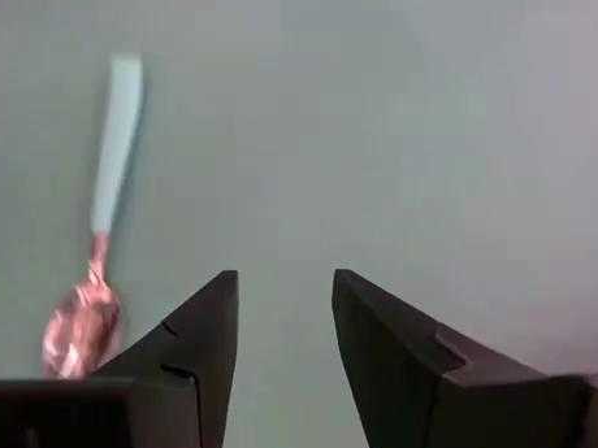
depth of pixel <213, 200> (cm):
23.9
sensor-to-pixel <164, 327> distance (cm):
7.2
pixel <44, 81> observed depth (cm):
26.6
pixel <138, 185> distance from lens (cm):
24.3
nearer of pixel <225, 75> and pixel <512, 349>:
pixel <512, 349>
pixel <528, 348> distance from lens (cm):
21.5
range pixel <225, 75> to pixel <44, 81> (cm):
12.3
